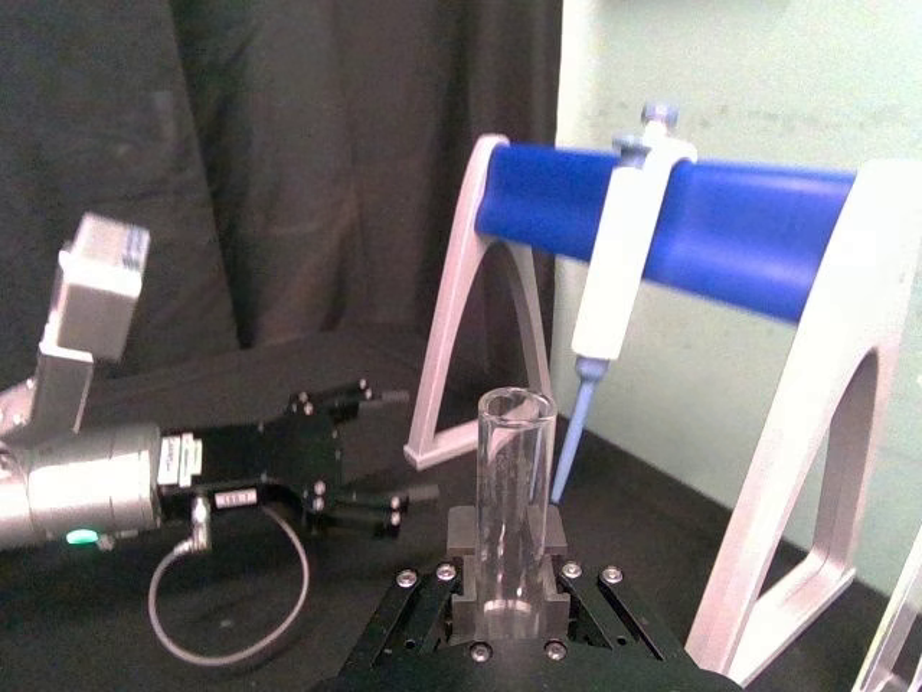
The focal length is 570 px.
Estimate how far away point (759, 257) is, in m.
0.27
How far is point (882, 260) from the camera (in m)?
0.23
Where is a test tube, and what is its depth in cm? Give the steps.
Location: (516, 616)
Edges: (477, 513), (545, 515)
Size in pixels = √((545 - 477)² + (515 - 513)²) = 68 px
Actual size ≈ 1.7 cm
Depth = focal length · actual size / size in pixels = 570 · 1.7 / 68 = 14.2 cm
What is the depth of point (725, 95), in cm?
66.2
